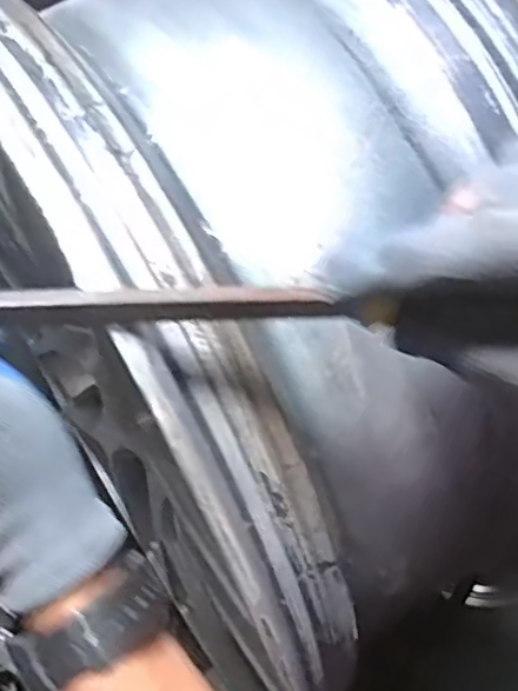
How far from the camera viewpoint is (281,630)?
0.925 ft

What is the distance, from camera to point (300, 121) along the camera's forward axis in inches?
13.30

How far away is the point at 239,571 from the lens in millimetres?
262

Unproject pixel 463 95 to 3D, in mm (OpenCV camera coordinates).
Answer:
(92, -110, 339)

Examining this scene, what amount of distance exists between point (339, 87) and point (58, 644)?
0.27 meters

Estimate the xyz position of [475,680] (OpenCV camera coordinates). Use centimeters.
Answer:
(37.6, 58.7, 118.6)

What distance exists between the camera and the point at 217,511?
25.7 cm

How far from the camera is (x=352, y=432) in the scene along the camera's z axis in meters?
0.33

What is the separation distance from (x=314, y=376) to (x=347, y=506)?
0.223 ft

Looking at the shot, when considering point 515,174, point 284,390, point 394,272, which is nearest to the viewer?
point 394,272

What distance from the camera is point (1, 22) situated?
326 millimetres

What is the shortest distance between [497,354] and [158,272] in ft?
0.42

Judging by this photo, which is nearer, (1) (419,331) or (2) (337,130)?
(1) (419,331)

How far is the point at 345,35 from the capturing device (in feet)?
1.16

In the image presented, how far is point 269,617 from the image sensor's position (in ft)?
0.90

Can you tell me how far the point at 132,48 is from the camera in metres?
0.35

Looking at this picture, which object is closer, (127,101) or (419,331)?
(419,331)

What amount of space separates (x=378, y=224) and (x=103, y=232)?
0.12 m

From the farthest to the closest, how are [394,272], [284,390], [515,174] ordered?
[284,390] → [515,174] → [394,272]

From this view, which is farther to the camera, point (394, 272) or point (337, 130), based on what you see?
point (337, 130)

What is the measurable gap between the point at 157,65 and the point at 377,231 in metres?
0.13

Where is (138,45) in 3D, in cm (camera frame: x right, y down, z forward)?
(-5.7, -13.8, 35.2)

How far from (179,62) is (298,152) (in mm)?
71
